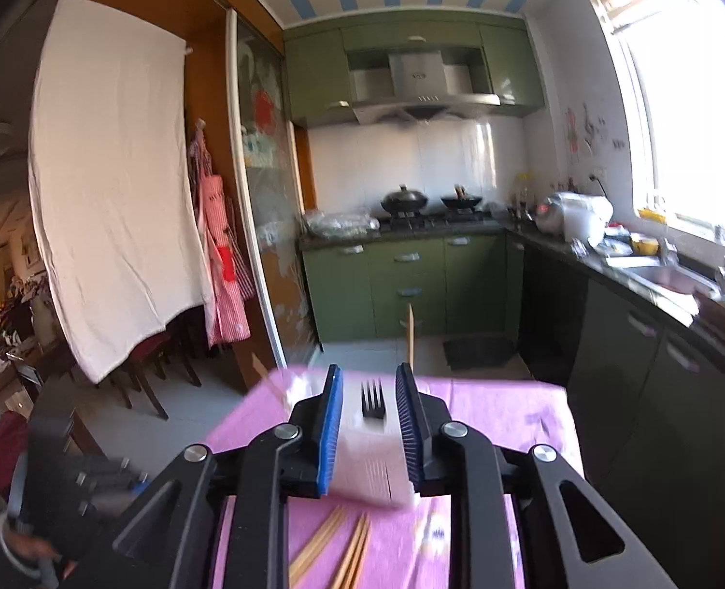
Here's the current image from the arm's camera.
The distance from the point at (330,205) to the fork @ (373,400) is 2.1 m.
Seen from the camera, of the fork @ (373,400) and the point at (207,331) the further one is the point at (207,331).
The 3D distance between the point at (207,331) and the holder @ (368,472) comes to 1.2 m.
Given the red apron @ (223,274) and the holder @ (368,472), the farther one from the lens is the red apron.
